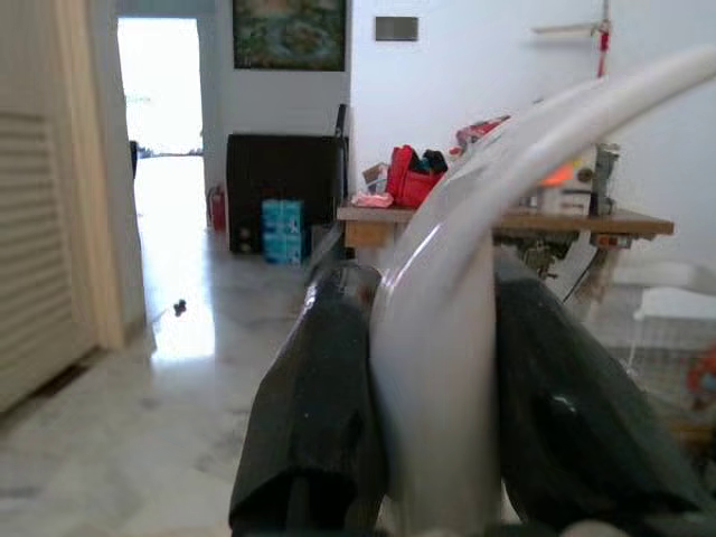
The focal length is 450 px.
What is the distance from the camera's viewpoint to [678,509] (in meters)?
0.087

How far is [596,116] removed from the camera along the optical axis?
10.6 cm

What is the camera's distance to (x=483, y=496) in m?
0.067

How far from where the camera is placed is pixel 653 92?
0.107 metres

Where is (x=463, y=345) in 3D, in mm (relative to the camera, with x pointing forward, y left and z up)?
(64, -15, -12)

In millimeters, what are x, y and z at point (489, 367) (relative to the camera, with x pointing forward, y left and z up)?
(66, -19, -15)

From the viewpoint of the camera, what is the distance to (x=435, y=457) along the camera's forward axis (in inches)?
2.64

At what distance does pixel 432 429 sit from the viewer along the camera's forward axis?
0.067 metres

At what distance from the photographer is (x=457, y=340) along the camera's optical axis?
0.210 ft

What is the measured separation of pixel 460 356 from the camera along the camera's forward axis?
6.4 centimetres

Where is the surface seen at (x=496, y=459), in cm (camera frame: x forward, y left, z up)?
(6.6, -2.0, -2.8)

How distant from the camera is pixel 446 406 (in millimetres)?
66
